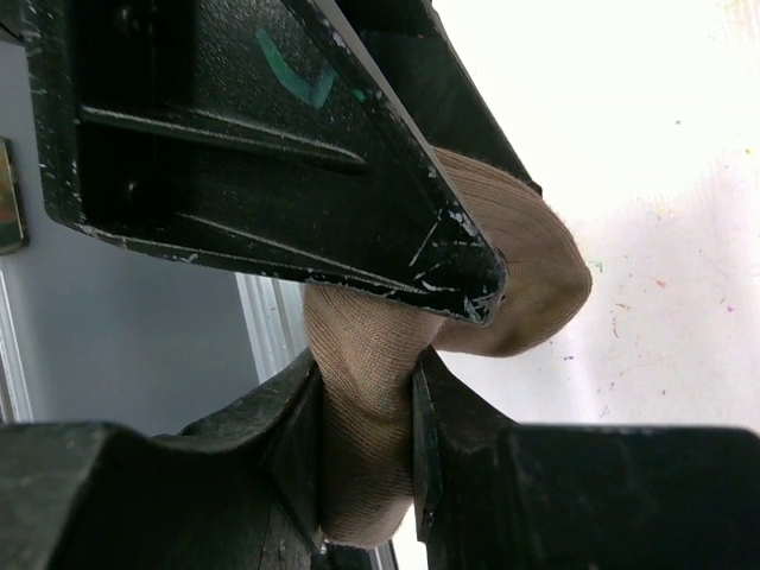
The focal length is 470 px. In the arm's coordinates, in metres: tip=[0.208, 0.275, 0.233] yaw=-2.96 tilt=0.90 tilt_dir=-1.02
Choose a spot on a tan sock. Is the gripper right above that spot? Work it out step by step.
Tan sock: pixel (368, 341)
Going straight down, the gripper lands at: (510, 292)
Offset right in the image ≈ 0.020 m (measured in the arm's xy plane; from this camera angle, the point appears left of the landing spot)
Offset up in the image ≈ 0.008 m (measured in the arm's xy plane; from this camera angle, the point appears below the landing spot)
Image right, in the arm's axes = (cos(yaw), sin(yaw)) = (cos(-2.96), sin(-2.96)) = (-0.984, -0.181)
Image up, in the arm's axes = (-sin(yaw), cos(yaw)) = (0.181, -0.984)
Move = offset right × image right + offset up × image up = 0.020 × (-0.984, -0.181) + 0.008 × (0.181, -0.984) = (-0.018, -0.011) m
Target = tip + move = (0.208, 0.275) + (-0.018, -0.011) = (0.190, 0.264) m
Distance to move = √((-0.018)² + (-0.011)²) = 0.021 m
Lined up (within 0.02 m)? 0.021 ≥ 0.02, so no
